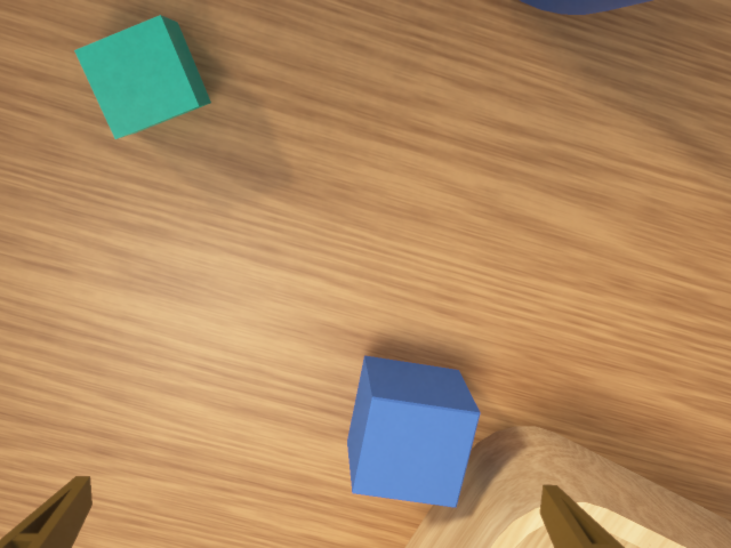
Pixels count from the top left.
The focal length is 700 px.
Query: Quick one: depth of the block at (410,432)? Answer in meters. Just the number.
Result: 0.229
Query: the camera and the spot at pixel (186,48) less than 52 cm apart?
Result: Yes
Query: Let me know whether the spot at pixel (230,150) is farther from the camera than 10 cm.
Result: Yes
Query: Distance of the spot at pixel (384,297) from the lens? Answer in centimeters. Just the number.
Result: 25.4
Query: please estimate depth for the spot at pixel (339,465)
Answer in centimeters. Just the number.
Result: 27.1
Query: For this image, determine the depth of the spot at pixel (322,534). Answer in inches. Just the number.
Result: 11.0
